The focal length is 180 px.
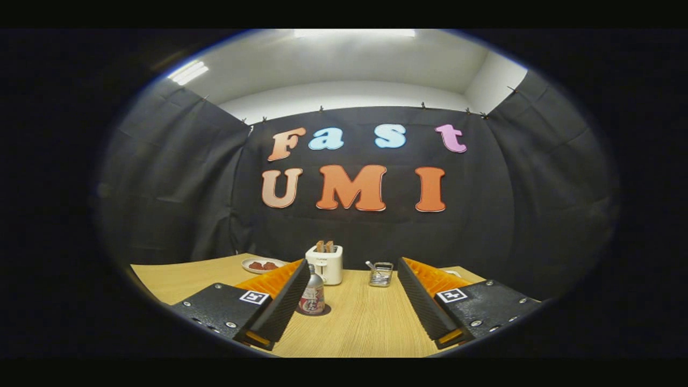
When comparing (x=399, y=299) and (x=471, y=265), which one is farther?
(x=471, y=265)

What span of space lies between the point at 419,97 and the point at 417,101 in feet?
0.310

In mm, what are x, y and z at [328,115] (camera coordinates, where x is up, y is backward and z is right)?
(624, -994, -135)

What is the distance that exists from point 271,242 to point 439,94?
228.1 cm

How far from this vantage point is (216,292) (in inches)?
2.41

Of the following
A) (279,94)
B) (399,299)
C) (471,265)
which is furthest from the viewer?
(279,94)

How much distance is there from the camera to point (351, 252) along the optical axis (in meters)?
0.866

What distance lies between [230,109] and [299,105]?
100.8cm

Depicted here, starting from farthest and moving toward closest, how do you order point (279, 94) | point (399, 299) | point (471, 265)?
point (279, 94) > point (471, 265) > point (399, 299)

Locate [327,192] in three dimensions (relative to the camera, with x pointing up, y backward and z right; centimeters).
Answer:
(5.2, -92.8, -12.1)

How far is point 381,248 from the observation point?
84.3cm

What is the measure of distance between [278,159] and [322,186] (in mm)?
376

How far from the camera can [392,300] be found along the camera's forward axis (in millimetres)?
460

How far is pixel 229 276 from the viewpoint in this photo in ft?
1.701

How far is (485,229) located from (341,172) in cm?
88.7

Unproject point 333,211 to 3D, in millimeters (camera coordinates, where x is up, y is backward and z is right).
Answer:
(-64, -909, -85)

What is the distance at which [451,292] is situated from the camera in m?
0.068

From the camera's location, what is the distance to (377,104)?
1428 mm

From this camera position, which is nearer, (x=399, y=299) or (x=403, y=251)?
(x=399, y=299)

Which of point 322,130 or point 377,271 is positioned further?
point 322,130

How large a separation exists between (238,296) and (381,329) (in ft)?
1.307

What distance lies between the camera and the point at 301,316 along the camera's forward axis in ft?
1.136

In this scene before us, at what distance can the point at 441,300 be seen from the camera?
6.5cm
